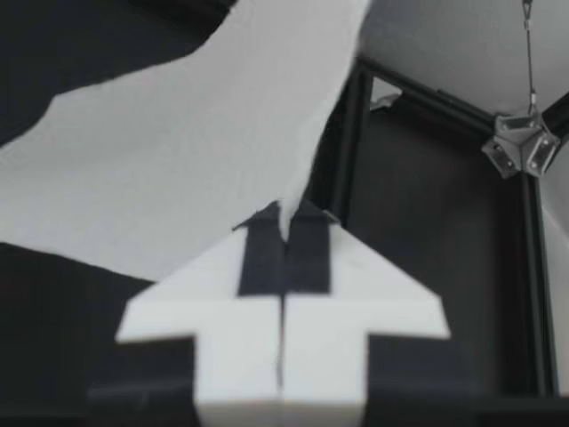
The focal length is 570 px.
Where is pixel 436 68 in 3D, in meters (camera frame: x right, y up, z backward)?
(0.160, 0.160, -0.588)

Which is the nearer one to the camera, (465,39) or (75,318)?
(75,318)

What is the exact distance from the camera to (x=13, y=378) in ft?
0.907

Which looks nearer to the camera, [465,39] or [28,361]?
[28,361]

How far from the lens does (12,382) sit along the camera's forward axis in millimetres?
276

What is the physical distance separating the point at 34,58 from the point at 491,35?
422 millimetres

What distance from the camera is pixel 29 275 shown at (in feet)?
0.993

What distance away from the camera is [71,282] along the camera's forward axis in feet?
1.017

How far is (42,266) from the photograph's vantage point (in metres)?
0.307

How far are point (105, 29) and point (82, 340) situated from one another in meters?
0.229

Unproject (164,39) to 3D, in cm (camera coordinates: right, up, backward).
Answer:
(-8.8, 13.7, -42.4)

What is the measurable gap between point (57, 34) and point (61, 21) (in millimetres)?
13

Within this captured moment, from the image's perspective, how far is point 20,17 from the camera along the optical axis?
0.383 meters

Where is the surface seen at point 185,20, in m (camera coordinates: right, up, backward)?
(-0.075, 0.157, -0.441)

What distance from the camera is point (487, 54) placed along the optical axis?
1.875 ft

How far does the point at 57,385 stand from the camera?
0.928ft

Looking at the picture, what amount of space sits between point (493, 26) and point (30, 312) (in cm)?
49.0

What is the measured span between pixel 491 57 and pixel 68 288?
468mm

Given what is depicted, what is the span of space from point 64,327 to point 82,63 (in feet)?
0.611

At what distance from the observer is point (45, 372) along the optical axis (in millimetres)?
284
